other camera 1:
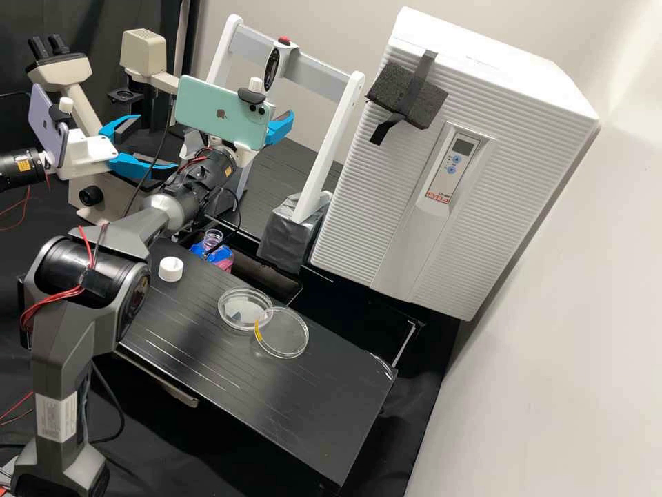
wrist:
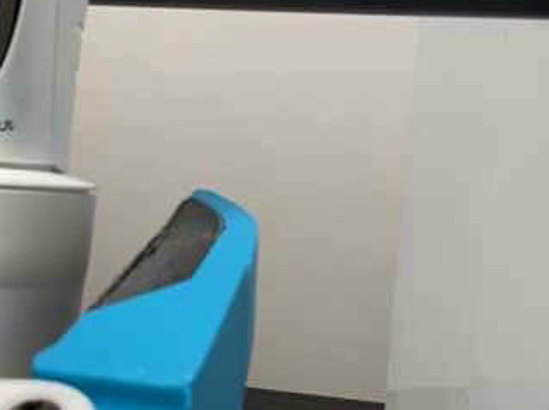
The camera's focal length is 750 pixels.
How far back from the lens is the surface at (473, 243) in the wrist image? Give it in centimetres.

Somewhere near 35.9 centimeters.

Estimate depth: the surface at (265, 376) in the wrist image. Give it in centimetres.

Maybe 92.8 centimeters.

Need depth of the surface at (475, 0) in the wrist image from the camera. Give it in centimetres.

Estimated at 17.6 centimeters.

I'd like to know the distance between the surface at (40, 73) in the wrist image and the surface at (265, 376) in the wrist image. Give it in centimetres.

Roughly 80.1 centimeters in a straight line.

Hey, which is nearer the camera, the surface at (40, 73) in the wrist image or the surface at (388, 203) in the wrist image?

The surface at (40, 73) in the wrist image sits closer.

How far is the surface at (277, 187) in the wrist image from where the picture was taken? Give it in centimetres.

The camera is 90.6 centimeters from the surface at (277, 187) in the wrist image.

